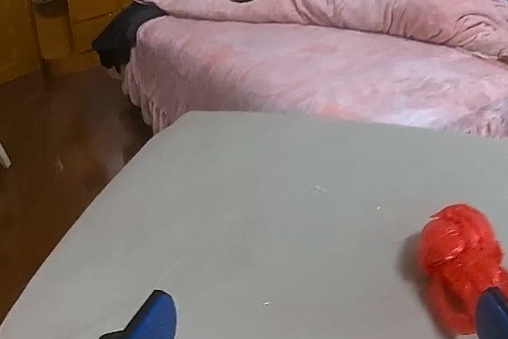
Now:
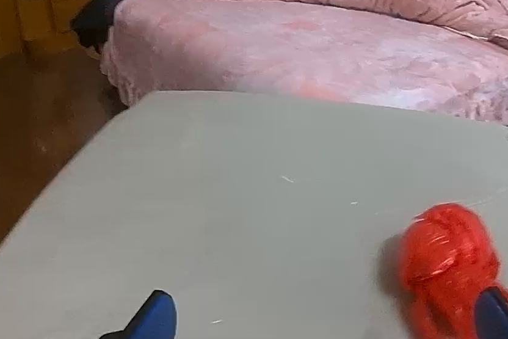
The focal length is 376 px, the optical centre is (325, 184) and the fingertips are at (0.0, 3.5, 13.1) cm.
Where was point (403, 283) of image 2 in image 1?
[422, 269]
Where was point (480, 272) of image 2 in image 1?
[486, 258]
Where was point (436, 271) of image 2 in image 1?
[449, 257]
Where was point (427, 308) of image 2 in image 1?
[441, 289]
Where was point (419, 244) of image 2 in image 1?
[435, 236]
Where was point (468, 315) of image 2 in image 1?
[474, 302]
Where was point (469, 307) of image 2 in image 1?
[476, 290]
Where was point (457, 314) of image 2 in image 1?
[467, 290]
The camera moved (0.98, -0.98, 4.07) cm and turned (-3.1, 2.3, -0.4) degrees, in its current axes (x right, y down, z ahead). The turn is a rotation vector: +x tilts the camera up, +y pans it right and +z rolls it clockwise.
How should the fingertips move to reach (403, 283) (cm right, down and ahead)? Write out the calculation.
Same point in image 1: (422, 269)
Lens distortion: small
With the camera's turn undone = (422, 269) rotated by (3.1, -2.3, 0.4) degrees = (405, 248)
Shift in y = 248 − 283 = -35 px
Pixels from centre = 248 − 184 = 64 px
Depth = (focal length × move down − pixels from centre × move ahead) ÷ shift = (376 × (-0.98) − 64 × 4.07) ÷ (-35) = (-368.48 − 260.48) ÷ (-35) = -628.96 ÷ (-35) = 18.0 cm
Right of the camera ≈ 3.9 cm
Down from the camera ≈ 4.9 cm
From the fingertips = (right, down, depth) − fingertips = (3.9, 4.9, 18.0) − (0.0, 3.5, 13.1) = (3.9, 1.4, 4.9) cm
Between the fingers? no
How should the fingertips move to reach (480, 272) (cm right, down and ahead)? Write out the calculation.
Same point in image 1: (486, 258)
Lens distortion: significant, but it mostly cancels in the depth
With the camera's turn undone = (486, 258) rotated by (3.1, -2.3, 0.4) degrees = (467, 237)
Shift in y = 237 − 272 = -35 px
Pixels from centre = 237 − 184 = 53 px
Depth = (focal length × move down − pixels from centre × move ahead) ÷ shift = (376 × (-0.98) − 53 × 4.07) ÷ (-35) = (-368.48 − 215.71) ÷ (-35) = -584.19 ÷ (-35) = 16.7 cm
Right of the camera ≈ 7.5 cm
Down from the camera ≈ 4.2 cm
From the fingertips = (right, down, depth) − fingertips = (7.5, 4.2, 16.7) − (0.0, 3.5, 13.1) = (7.5, 0.7, 3.6) cm
Between the fingers? no
